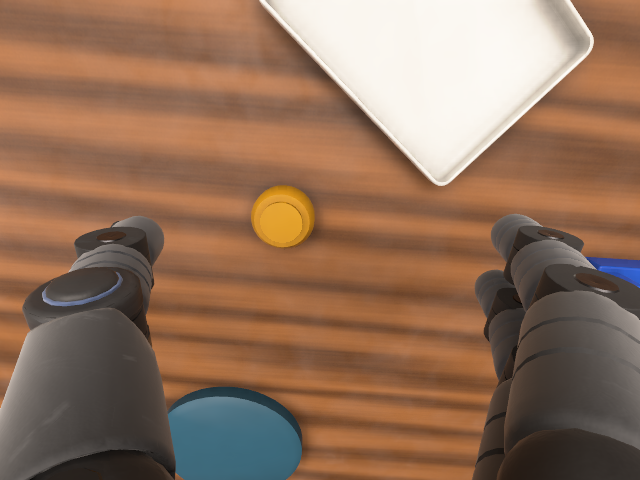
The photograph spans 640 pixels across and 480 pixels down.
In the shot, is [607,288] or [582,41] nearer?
[607,288]

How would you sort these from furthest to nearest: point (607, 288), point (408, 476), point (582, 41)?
point (408, 476) → point (582, 41) → point (607, 288)

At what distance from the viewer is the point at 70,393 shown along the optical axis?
0.056 m

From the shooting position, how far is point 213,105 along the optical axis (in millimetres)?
247

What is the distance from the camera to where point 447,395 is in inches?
14.31

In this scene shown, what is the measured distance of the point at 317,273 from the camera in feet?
0.996

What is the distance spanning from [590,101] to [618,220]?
0.115 metres

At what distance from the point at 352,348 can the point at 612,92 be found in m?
0.320

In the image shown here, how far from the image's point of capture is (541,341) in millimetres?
65

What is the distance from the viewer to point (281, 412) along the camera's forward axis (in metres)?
0.364

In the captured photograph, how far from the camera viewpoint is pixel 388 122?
24.7 cm

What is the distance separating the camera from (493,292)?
5.62 inches

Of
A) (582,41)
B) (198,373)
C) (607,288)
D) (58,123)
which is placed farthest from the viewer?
(198,373)

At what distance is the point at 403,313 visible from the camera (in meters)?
0.320

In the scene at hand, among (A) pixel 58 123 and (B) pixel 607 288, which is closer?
(B) pixel 607 288

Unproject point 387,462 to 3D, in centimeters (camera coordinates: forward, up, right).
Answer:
(41.1, -29.8, 9.0)

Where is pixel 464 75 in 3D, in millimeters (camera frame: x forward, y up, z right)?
(234, 126, 110)

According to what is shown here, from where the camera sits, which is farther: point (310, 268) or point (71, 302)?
point (310, 268)

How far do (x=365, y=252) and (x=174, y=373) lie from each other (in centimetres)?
26.3

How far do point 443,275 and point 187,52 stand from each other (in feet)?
0.963

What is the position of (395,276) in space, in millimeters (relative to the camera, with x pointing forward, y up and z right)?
(304, -36, 75)

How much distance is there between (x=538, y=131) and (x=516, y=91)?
0.040 m

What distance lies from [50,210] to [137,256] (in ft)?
0.808
